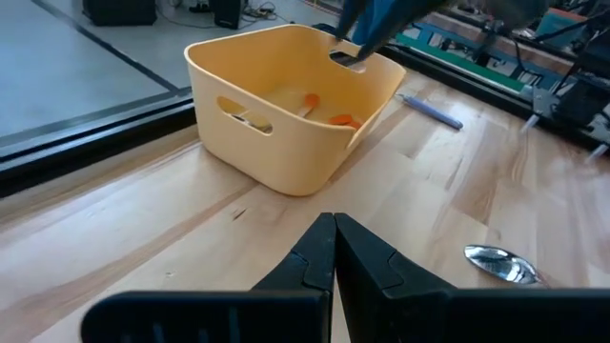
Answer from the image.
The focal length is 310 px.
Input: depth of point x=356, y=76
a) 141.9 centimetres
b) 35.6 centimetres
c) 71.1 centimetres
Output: b
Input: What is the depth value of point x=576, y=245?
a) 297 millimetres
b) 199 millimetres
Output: a
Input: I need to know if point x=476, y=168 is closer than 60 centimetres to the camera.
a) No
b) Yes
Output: b
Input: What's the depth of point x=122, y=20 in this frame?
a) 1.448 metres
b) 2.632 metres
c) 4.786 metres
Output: b
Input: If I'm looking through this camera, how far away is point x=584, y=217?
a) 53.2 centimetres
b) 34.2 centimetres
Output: b
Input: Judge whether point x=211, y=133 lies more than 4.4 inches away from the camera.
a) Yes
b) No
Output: a
